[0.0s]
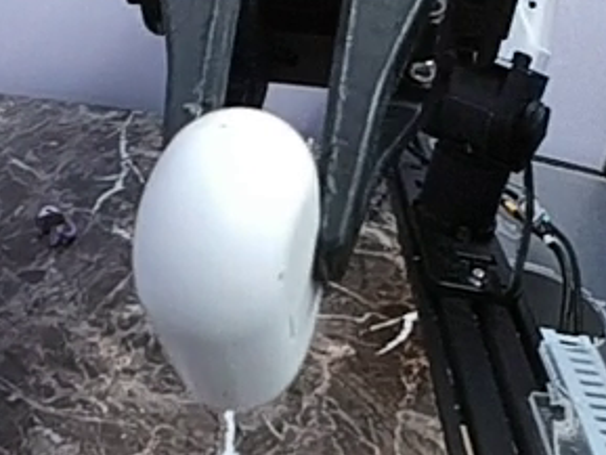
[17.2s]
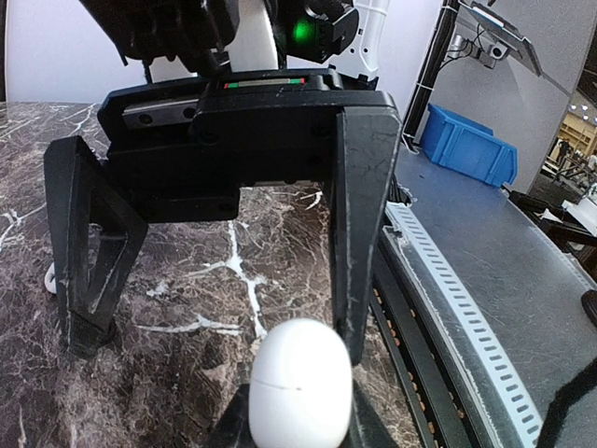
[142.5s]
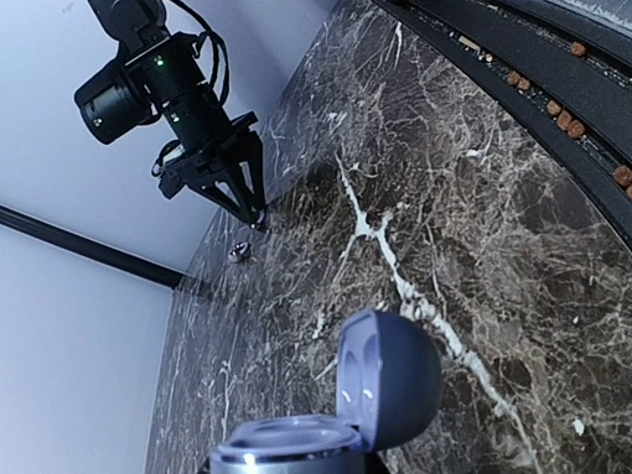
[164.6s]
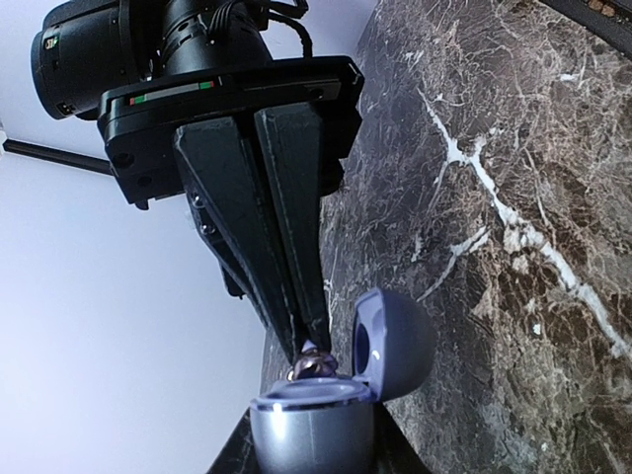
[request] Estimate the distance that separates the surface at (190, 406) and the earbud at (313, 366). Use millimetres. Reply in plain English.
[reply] Somewhere around 628 millimetres.
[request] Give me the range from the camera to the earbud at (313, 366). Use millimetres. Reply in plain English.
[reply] 90 millimetres, roughly.
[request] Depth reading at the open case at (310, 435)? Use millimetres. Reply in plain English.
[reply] I'd estimate 57 millimetres.
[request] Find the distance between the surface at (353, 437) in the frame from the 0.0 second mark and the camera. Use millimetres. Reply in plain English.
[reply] About 350 millimetres from the camera.
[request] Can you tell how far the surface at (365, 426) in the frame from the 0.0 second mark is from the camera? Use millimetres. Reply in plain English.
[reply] Approximately 357 millimetres.
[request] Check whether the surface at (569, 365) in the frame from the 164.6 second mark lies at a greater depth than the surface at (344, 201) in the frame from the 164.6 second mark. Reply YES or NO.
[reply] NO.
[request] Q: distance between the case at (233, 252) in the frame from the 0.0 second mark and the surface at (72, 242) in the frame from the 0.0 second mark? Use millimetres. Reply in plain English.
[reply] Around 378 millimetres, point to point.
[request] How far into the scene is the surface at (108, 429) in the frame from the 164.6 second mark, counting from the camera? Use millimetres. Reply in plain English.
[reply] Roughly 504 millimetres from the viewpoint.
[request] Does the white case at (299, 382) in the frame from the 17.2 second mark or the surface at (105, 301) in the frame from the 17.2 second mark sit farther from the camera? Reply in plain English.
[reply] the surface at (105, 301) in the frame from the 17.2 second mark
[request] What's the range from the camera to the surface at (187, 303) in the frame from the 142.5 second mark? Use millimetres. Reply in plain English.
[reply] Close to 704 millimetres.
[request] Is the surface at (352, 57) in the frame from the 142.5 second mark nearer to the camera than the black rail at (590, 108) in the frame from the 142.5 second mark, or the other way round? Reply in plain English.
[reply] Should be the black rail at (590, 108) in the frame from the 142.5 second mark.
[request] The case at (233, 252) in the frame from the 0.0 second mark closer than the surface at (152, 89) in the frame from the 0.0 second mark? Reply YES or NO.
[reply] YES.
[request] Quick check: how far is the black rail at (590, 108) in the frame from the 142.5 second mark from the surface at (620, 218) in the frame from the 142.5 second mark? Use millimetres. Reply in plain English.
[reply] Around 49 millimetres, point to point.
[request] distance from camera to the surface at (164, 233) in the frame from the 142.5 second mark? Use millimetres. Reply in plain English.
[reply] 881 millimetres.
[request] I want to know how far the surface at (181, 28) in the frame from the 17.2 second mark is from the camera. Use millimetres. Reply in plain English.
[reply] Depth: 67 millimetres.
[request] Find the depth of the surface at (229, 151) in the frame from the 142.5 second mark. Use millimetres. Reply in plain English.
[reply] The surface at (229, 151) in the frame from the 142.5 second mark sits about 414 millimetres away.
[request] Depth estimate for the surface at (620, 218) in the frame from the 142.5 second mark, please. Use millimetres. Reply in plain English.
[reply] About 114 millimetres.
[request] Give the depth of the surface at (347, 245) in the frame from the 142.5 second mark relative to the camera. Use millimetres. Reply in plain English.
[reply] That's 275 millimetres.
